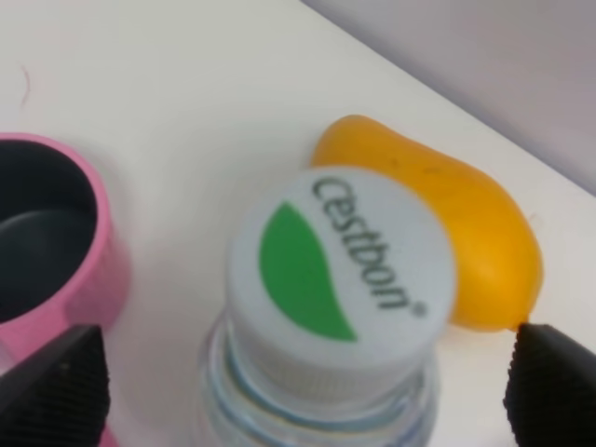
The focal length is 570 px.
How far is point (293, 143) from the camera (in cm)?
32.1
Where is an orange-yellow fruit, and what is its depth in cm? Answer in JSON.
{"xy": [466, 234], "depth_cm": 23.2}
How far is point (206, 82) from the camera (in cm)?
34.0
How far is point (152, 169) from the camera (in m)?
0.306
